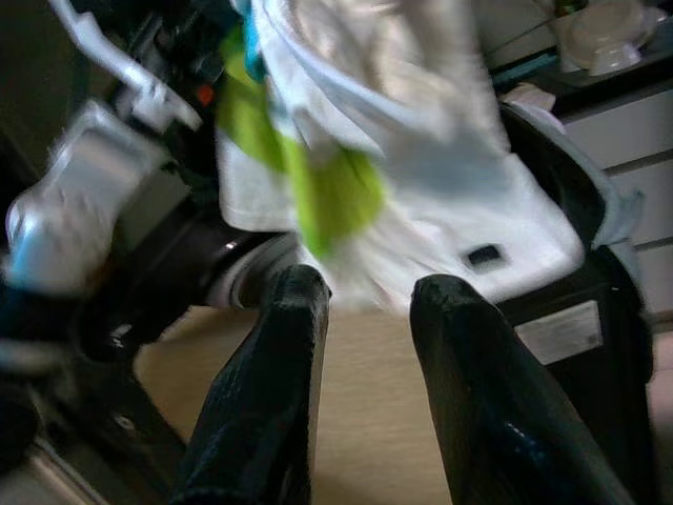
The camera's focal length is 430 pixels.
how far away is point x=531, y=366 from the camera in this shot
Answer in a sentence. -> The depth of point x=531, y=366 is 6.5 cm.
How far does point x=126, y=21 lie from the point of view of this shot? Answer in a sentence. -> From where the picture was taken, point x=126, y=21 is about 25.7 cm away.
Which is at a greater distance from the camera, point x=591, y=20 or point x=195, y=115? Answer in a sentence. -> Seen from the camera, of point x=591, y=20 and point x=195, y=115 the further one is point x=591, y=20.
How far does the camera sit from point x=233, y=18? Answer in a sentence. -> Point x=233, y=18 is at a depth of 28.0 cm.
